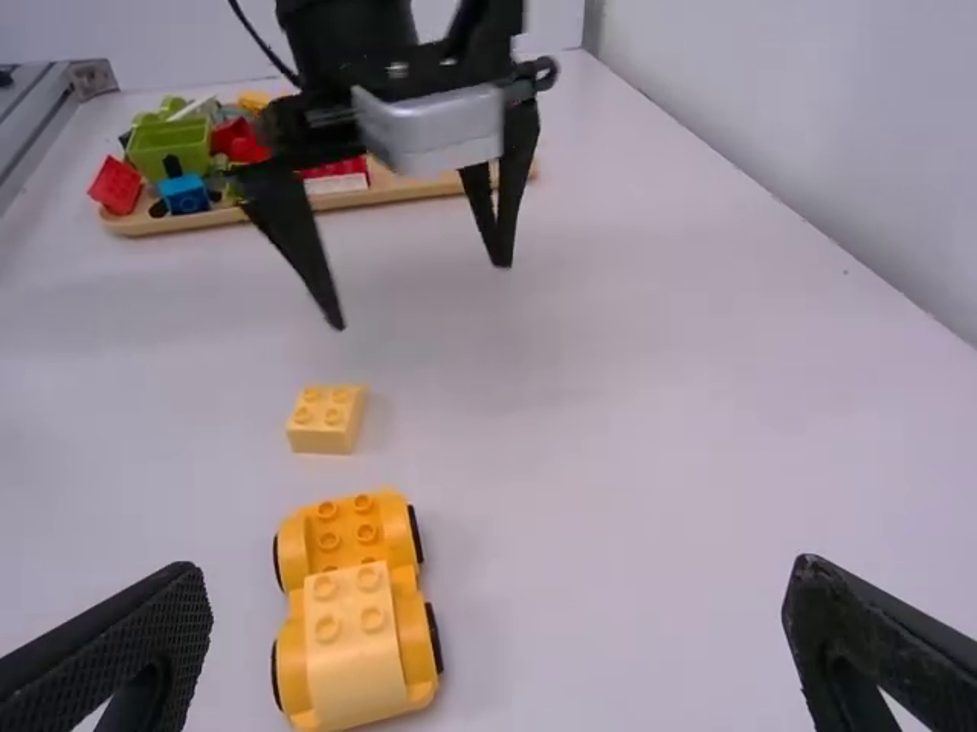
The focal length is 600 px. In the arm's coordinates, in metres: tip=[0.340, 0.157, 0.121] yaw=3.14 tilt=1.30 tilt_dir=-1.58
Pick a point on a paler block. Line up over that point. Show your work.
Paler block: at (353, 612)
Spot straight below the gripper: below the image
Gap right in the image ~ -0.050 m
Gap up in the image ~ 0.057 m
Image right, in the arm's axes = (cos(yaw), sin(yaw)) = (cos(3.14), sin(3.14)) = (-1.000, 0.002)
Image up, in the arm's axes = (-sin(yaw), cos(yaw)) = (-0.002, -1.000)
Move = gap right * image right + gap up * image up = -0.050 * (-1.000, 0.002) + 0.057 * (-0.002, -1.000) = (0.050, -0.057) m
Goal = tip + move = (0.340, 0.157) + (0.050, -0.057) = (0.390, 0.100) m
Length of the move = sqrt(0.050**2 + (-0.057)**2) = 0.076 m
Lined up before moving (within 0.02 m)? 0.076 >= 0.02, so no
